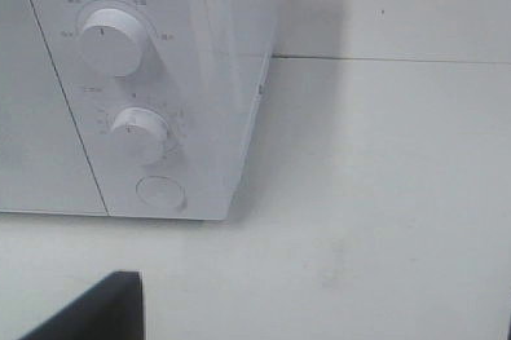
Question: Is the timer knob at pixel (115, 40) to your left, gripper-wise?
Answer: Yep.

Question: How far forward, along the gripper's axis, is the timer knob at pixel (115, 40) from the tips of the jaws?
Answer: Roughly 27.1 centimeters.

